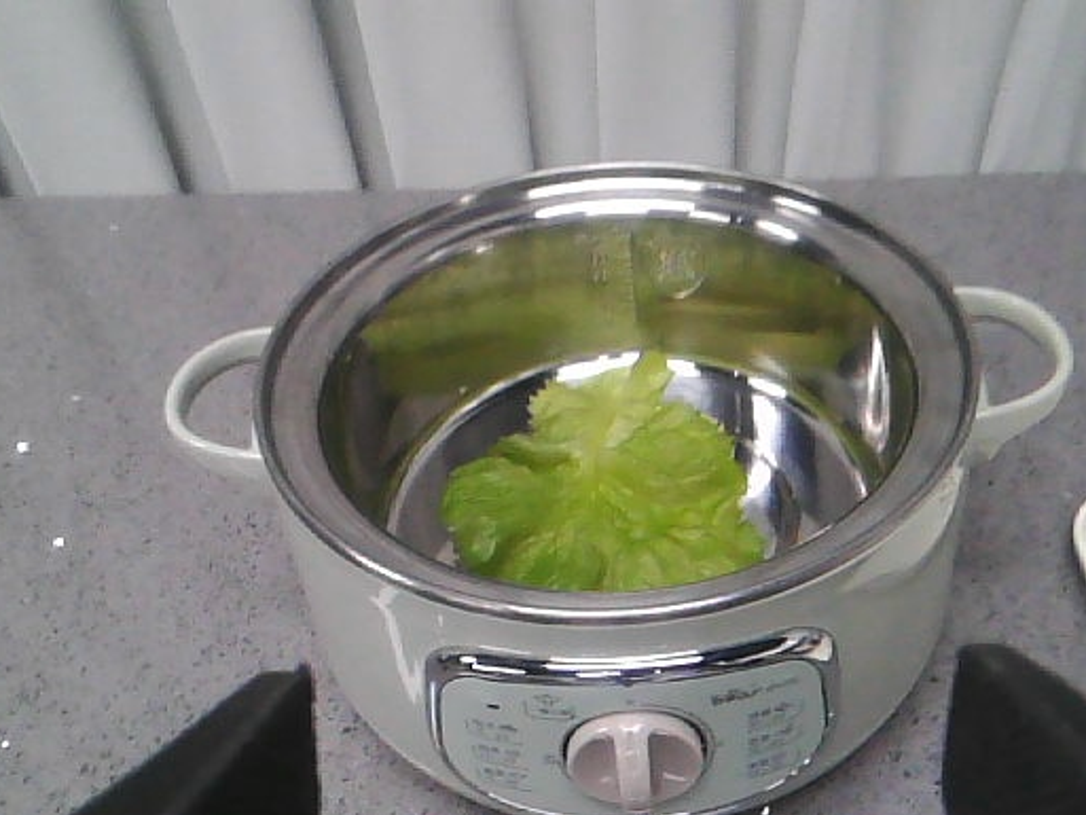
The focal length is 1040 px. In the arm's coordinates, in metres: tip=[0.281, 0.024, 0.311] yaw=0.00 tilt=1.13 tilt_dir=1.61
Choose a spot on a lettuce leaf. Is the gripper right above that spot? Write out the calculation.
Lettuce leaf: at (610, 494)
Spot straight below the gripper: below the picture
Error right in the picture: about -0.012 m
Error up in the picture: about 0.198 m
Picture right, in the arm's axes = (cos(yaw), sin(yaw)) = (cos(0.00), sin(0.00)) = (1.000, 0.000)
Picture up, in the arm's axes = (-sin(yaw), cos(yaw)) = (0.000, 1.000)
Move = error right * picture right + error up * picture up = -0.012 * (1.000, 0.000) + 0.198 * (0.000, 1.000) = (-0.012, 0.198) m
New position = tip + move = (0.281, 0.024) + (-0.012, 0.198) = (0.269, 0.222) m
Length of the move = sqrt((-0.012)^2 + 0.198^2) = 0.198 m
Lined up (within 0.02 m)? 0.198 >= 0.02, so no
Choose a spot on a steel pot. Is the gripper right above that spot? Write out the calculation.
Steel pot: at (631, 731)
Spot straight below the gripper: below the picture
Error right in the picture: about -0.004 m
Error up in the picture: about 0.079 m
Picture right, in the arm's axes = (cos(yaw), sin(yaw)) = (cos(0.00), sin(0.00)) = (1.000, 0.000)
Picture up, in the arm's axes = (-sin(yaw), cos(yaw)) = (0.000, 1.000)
Move = error right * picture right + error up * picture up = -0.004 * (1.000, 0.000) + 0.079 * (0.000, 1.000) = (-0.004, 0.079) m
New position = tip + move = (0.281, 0.024) + (-0.004, 0.079) = (0.277, 0.103) m
Length of the move = sqrt((-0.004)^2 + 0.079^2) = 0.079 m
Lined up (within 0.02 m)? 0.079 >= 0.02, so no
